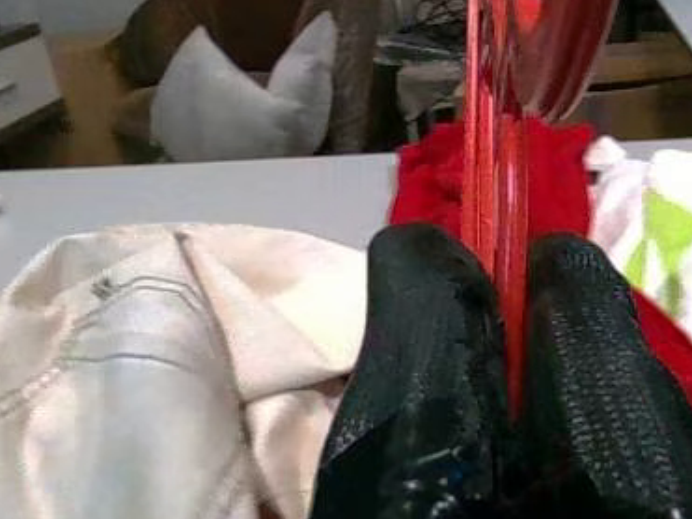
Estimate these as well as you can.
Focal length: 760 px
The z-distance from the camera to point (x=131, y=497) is 25 centimeters.
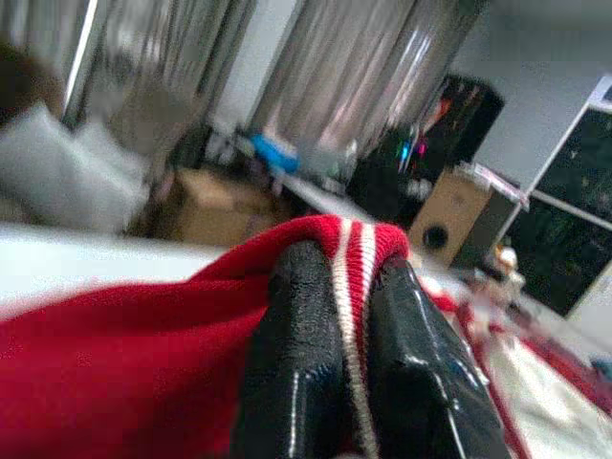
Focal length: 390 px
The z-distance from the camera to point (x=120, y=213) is 96 centimeters.
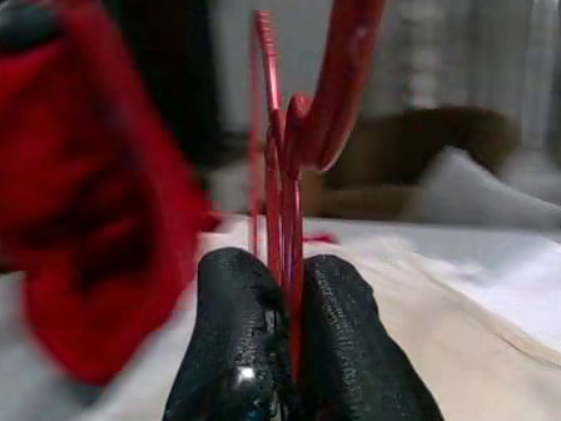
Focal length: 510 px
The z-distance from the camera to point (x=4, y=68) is 28 centimeters.
